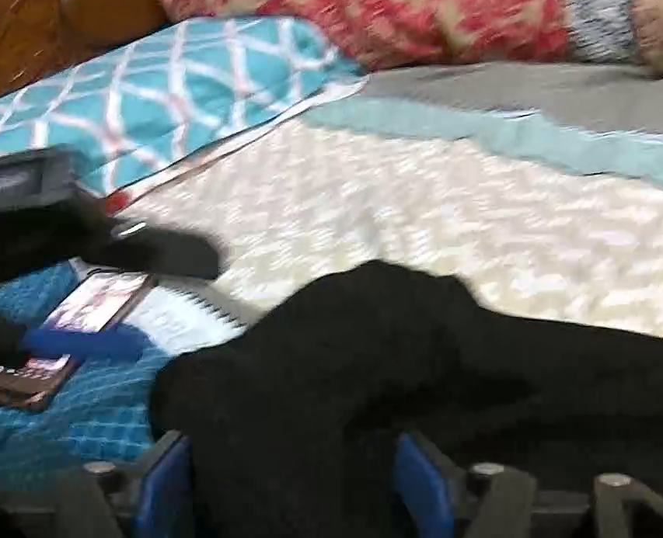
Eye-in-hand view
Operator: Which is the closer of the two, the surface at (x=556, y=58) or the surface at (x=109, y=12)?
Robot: The surface at (x=556, y=58).
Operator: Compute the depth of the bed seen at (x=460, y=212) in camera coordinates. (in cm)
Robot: Roughly 39.0 centimeters.
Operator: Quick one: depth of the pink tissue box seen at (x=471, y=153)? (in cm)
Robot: No pink tissue box in view.
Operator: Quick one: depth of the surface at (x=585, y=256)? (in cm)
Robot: Roughly 31.6 centimeters.
